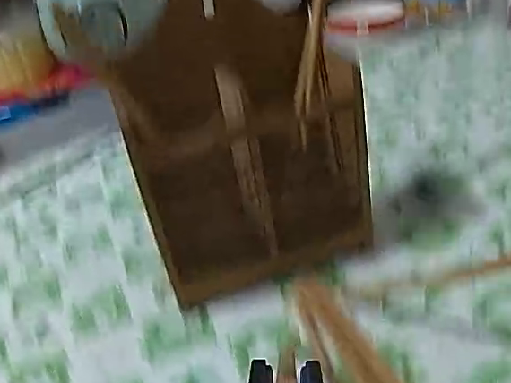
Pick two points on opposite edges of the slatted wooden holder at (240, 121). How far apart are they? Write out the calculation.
Physical span ≈ 14.4 cm
Edge pixels: (130, 158), (360, 73)
Span in the image = √((360 − 130)² + (158 − 73)²) = 245 px
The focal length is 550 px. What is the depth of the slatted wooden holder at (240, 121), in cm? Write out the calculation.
Depth = focal length × physical span / span in the image = 550 × 14.4 / 245 = 32.3 cm
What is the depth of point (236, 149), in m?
0.314
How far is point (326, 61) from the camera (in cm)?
34.6
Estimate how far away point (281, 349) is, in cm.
31.5
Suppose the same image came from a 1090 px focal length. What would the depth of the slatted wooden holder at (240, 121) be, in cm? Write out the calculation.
Depth = focal length × physical span / span in the image = 1090 × 14.4 / 245 = 64.1 cm
